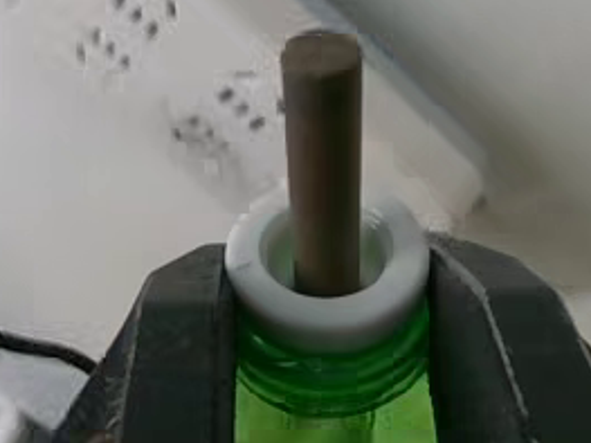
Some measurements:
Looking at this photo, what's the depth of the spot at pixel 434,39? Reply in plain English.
It's about 0.252 m away.
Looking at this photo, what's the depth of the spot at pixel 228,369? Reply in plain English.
About 0.076 m.
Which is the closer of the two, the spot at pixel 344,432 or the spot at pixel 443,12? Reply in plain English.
The spot at pixel 344,432 is in front.
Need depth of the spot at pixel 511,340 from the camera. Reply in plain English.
Estimated at 0.075 m.
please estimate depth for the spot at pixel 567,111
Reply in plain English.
Maybe 0.253 m.
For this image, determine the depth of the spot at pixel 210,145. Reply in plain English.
I'd estimate 0.273 m.
